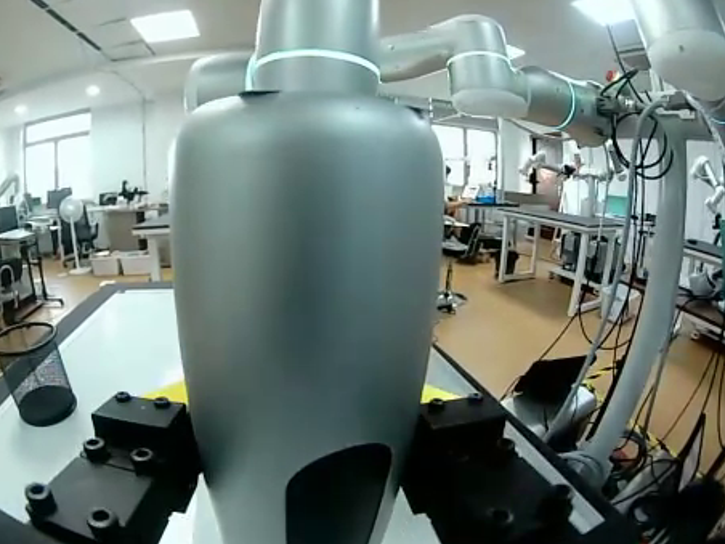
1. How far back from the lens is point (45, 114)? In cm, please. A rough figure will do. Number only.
328
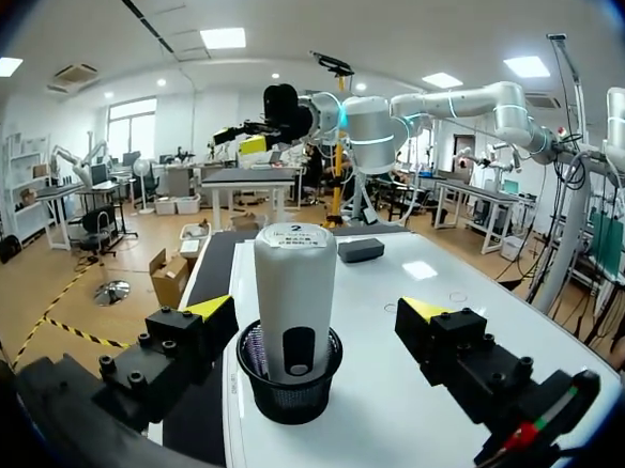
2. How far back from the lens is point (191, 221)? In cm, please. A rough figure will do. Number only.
296
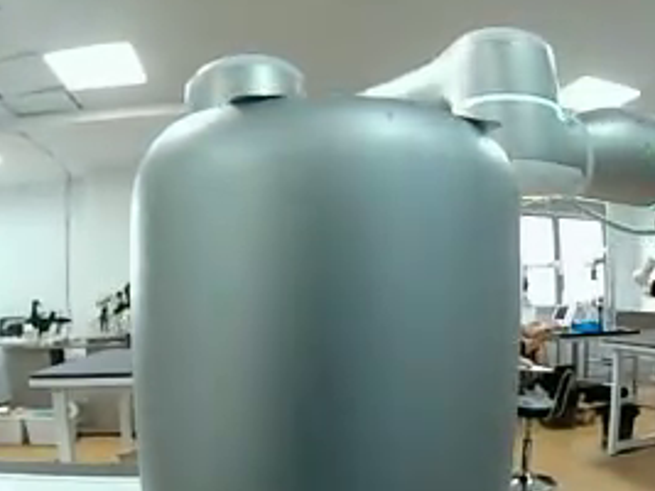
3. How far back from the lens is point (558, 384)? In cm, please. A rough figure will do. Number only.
270
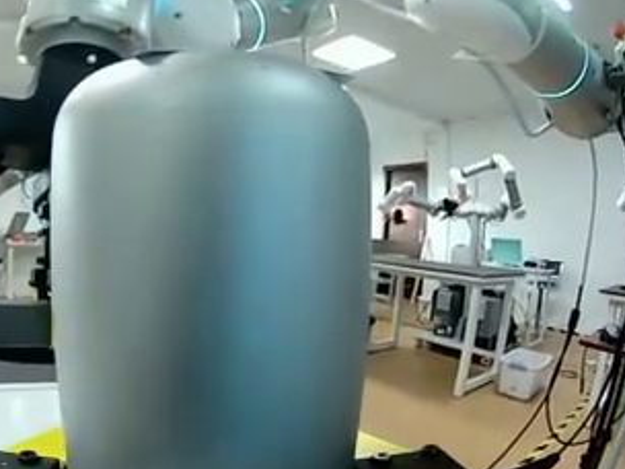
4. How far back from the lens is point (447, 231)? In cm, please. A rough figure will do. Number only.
583
